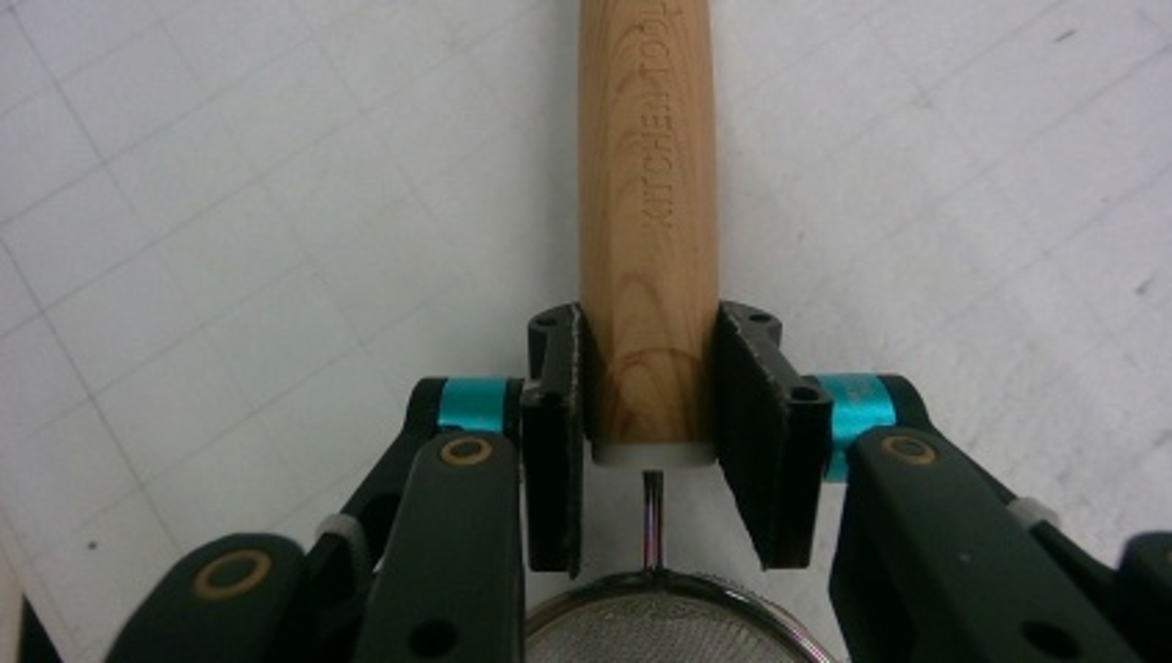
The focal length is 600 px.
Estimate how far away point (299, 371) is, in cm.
12.2
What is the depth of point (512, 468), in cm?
6.6
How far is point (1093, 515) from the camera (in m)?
0.115
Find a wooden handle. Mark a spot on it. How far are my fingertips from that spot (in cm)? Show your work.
Where the fingertips would meet: at (632, 365), depth ~ 11.2 cm
Wooden handle: at (645, 92), depth ~ 9.4 cm
Ahead = object depth - fingertip depth = 9.4 - 11.2 = -1.8 cm
Right of the fingertips ~ 0.1 cm
Down from the fingertips ~ -4.4 cm
Distance = sqrt(ahead**2 + right**2 + down**2) = sqrt((-1.8)**2 + 0.1**2 + (-4.4)**2) = 4.8 cm
